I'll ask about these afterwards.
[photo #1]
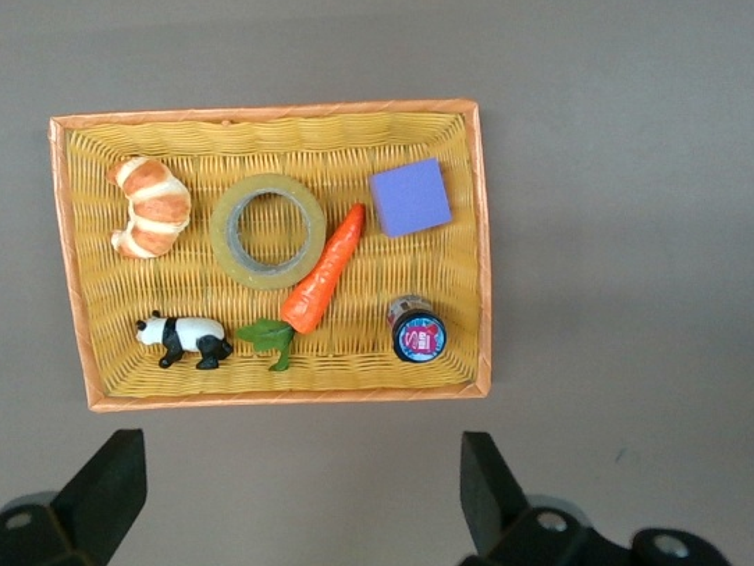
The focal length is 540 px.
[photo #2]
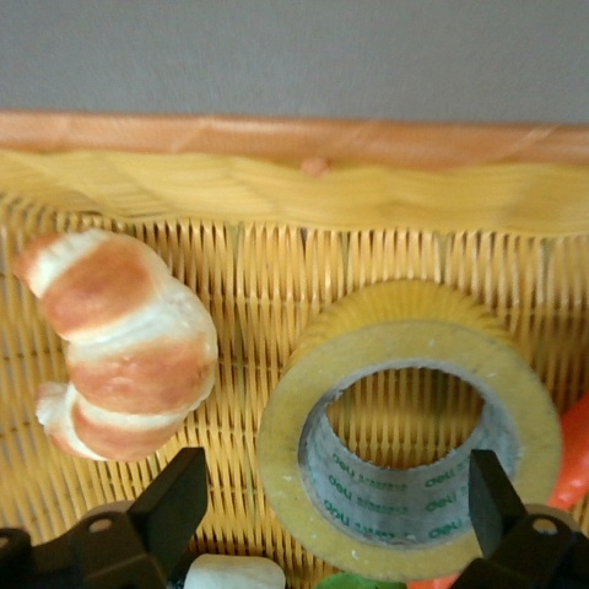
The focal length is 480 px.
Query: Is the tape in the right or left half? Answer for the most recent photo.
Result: Right.
